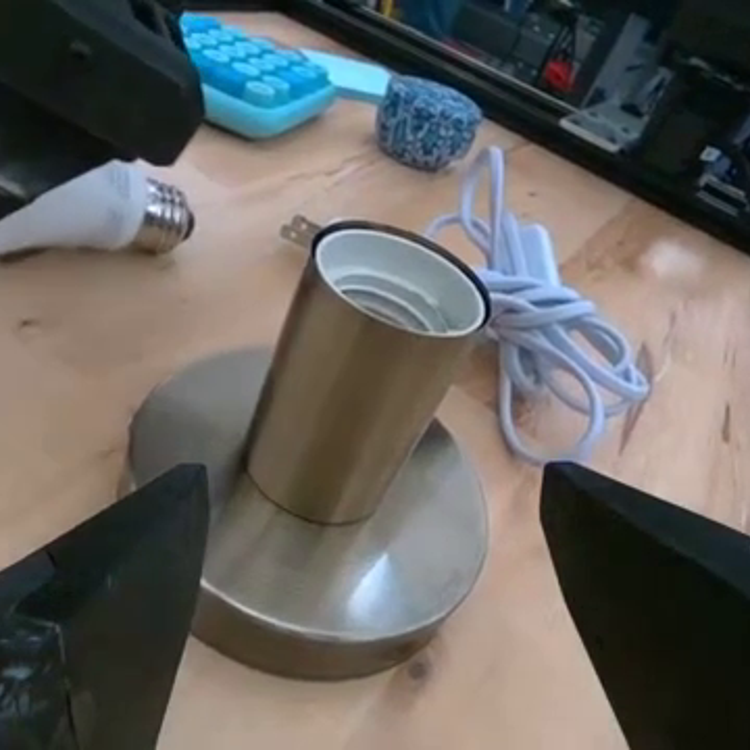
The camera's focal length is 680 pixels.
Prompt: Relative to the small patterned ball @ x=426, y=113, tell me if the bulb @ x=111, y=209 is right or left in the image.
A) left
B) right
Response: A)

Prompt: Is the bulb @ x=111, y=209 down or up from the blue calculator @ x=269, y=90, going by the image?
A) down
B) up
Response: A)

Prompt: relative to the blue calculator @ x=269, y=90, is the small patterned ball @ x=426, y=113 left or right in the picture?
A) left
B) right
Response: B)

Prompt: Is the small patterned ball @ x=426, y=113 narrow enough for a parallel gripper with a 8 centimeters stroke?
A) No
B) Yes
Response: B)

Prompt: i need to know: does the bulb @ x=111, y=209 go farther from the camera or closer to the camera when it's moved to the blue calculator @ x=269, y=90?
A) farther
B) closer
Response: A)

